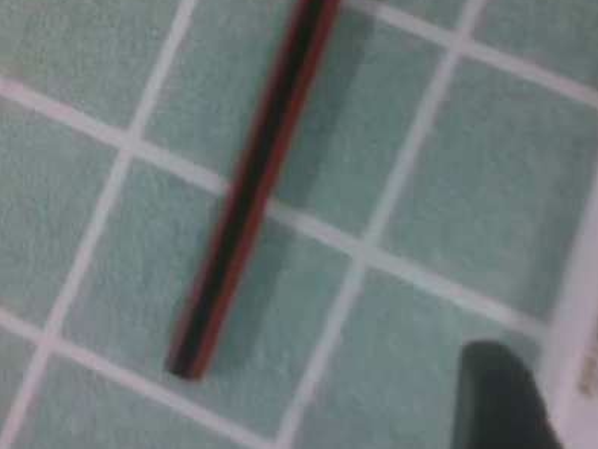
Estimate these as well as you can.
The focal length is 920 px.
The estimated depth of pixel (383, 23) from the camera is 8 in.
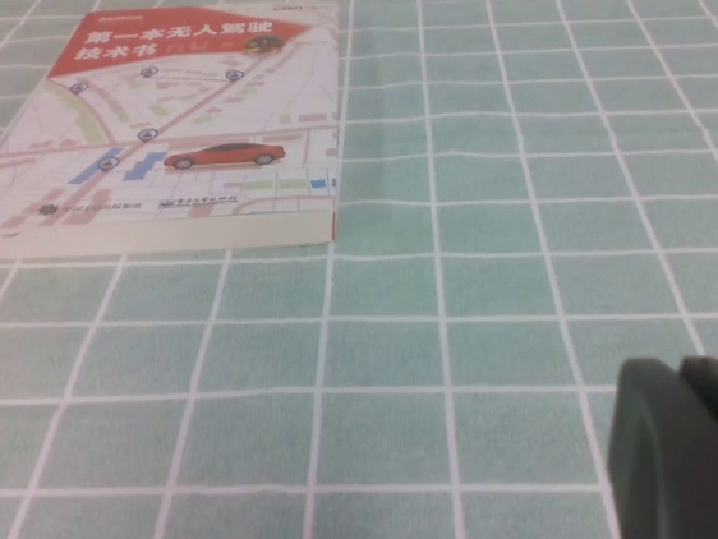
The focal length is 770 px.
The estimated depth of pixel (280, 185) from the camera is 15 in.
